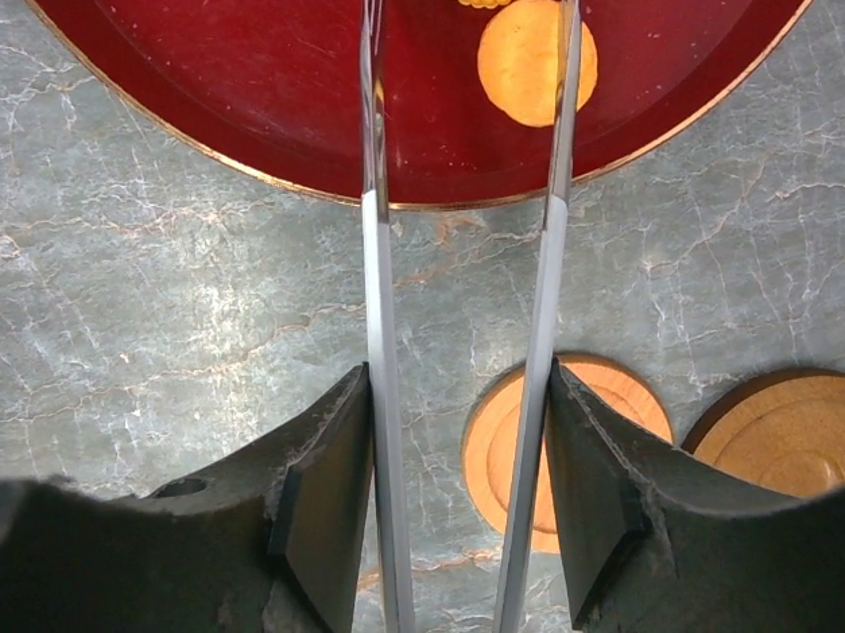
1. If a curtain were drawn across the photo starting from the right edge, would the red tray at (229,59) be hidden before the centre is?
No
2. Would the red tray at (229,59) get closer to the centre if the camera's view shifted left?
Yes
